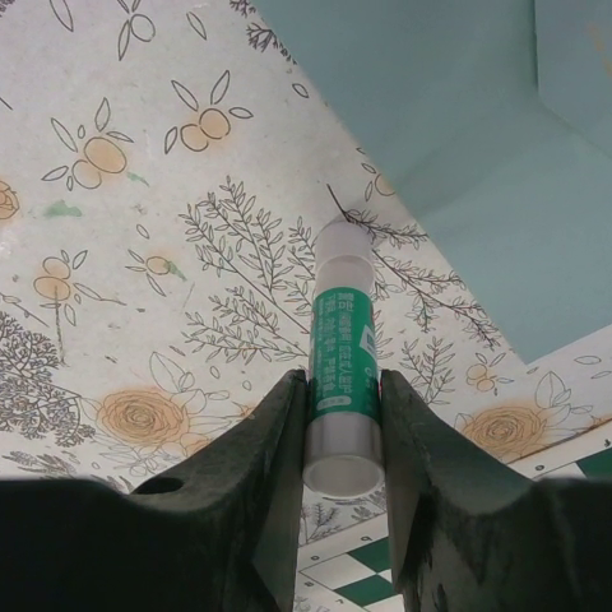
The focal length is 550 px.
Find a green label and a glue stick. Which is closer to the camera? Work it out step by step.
Green label: pixel (343, 332), depth ≈ 15.3 cm
Glue stick: pixel (343, 445), depth ≈ 12.4 cm
Compare the depths: 12.4 < 15.3
Closer to the camera: glue stick
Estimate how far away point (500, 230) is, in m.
0.20
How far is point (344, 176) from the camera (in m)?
0.18
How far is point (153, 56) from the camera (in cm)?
15.5
